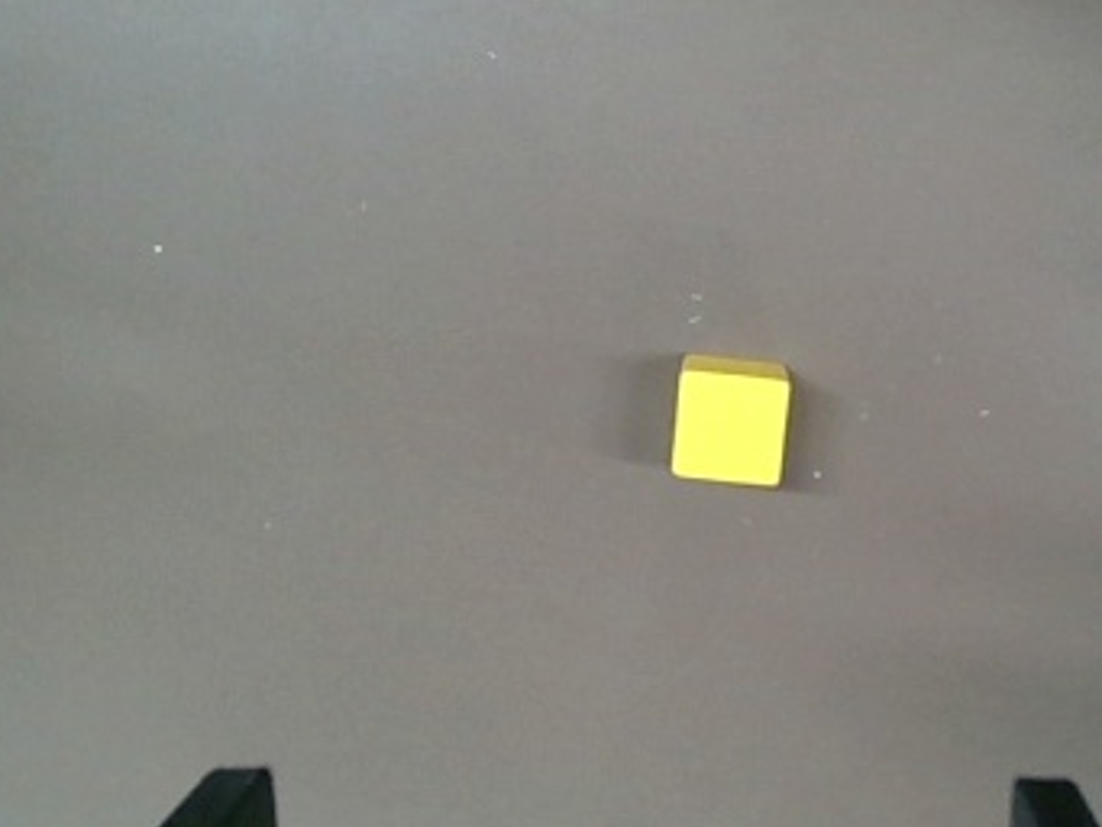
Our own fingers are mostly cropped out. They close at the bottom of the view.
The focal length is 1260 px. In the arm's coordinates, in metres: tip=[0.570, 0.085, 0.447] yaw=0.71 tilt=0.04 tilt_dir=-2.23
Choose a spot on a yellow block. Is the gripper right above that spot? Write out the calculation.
Yellow block: at (735, 398)
Where the gripper would land: (745, 368)
Gap right in the image ≈ -0.004 m
Gap up in the image ≈ -0.011 m
Image right, in the arm's axes = (cos(yaw), sin(yaw)) = (cos(0.71), sin(0.71)) = (0.758, 0.652)
Image up, in the arm's axes = (-sin(yaw), cos(yaw)) = (-0.652, 0.758)
Move = gap right · image right + gap up · image up = -0.004 · (0.758, 0.652) + (-0.011) · (-0.652, 0.758) = (0.004, -0.011) m
Goal = tip + move = (0.570, 0.085) + (0.004, -0.011) = (0.574, 0.074) m
Distance to move = √(0.004² + (-0.011)²) = 0.012 m
Lined up (within 0.02 m)? 0.012 < 0.02, so yes
